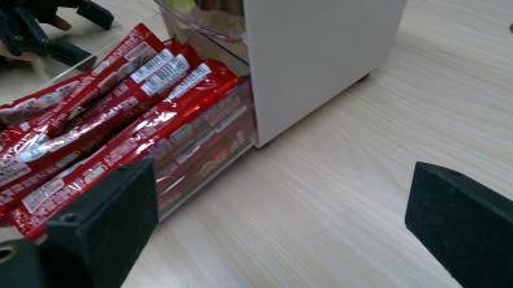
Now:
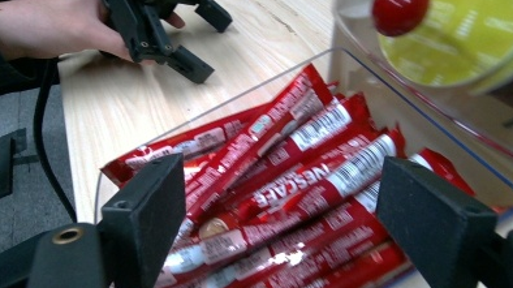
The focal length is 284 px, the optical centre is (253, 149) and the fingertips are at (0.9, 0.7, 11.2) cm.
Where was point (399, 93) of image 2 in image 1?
[202, 33]
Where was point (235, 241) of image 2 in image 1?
[70, 134]
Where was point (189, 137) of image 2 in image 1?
[51, 90]
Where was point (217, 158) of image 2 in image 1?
[68, 95]
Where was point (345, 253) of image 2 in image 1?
[154, 130]
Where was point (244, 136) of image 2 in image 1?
[88, 77]
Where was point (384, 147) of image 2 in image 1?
[178, 62]
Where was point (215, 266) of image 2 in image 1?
[61, 155]
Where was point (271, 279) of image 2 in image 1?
[105, 158]
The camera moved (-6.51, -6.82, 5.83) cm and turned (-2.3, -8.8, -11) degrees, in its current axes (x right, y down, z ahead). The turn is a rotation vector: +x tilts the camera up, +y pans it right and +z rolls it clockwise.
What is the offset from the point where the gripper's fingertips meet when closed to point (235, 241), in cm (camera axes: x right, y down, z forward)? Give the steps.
In image 1: (70, 134)
Lens distortion: small
With the camera's turn undone = (70, 134) rotated by (2.3, 8.8, 11) degrees = (132, 96)
Parallax in y = 96 - 241 = -145 px
Pixels from centre = 96 - 149 = -53 px
Depth = (focal length × move down - pixels from centre × move ahead) / parallax = (284 × (-6.82) - (-53) × 5.83) / (-145) = (-1936.88 - (-308.99)) / (-145) = -1627.89 / (-145) = 11.2 cm
Right of the camera = (x - centre x) × depth / focal length = (235 - 253) × 11.2 / 284 = -0.7 cm
Down from the camera = (y - centre y) × depth / focal length = (241 - 149) × 11.2 / 284 = 3.6 cm
Offset = (right, down, depth) - fingertips = (-0.7, 3.6, 11.2) - (0.9, 0.7, 11.2) = (-1.6, 2.9, 0.0) cm
Between the fingers? no
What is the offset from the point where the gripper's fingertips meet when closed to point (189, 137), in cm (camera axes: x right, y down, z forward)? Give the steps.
In image 1: (51, 90)
Lens distortion: small
With the camera's turn undone = (51, 90) rotated by (2.3, 8.8, 11) degrees = (123, 53)
Parallax in y = 53 - 137 = -84 px
Pixels from centre = 53 - 149 = -96 px
Depth = (focal length × move down - pixels from centre × move ahead) / parallax = (284 × (-6.82) - (-96) × 5.83) / (-84) = (-1936.88 - (-559.68)) / (-84) = -1377.2 / (-84) = 16.4 cm
Right of the camera = (x - centre x) × depth / focal length = (189 - 253) × 16.4 / 284 = -3.7 cm
Down from the camera = (y - centre y) × depth / focal length = (137 - 149) × 16.4 / 284 = -0.7 cm
Offset = (right, down, depth) - fingertips = (-3.7, -0.7, 16.4) - (0.9, 0.7, 11.2) = (-4.6, -1.4, 5.2) cm
Between the fingers? no
